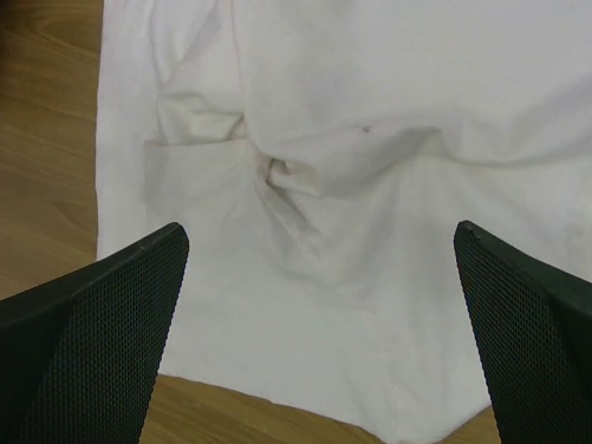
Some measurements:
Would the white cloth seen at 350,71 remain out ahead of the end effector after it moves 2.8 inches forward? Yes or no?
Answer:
Yes.
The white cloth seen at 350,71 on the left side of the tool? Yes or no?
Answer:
No.
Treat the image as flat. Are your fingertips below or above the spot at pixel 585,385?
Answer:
Above.
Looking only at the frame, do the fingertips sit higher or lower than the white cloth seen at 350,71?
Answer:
Lower.
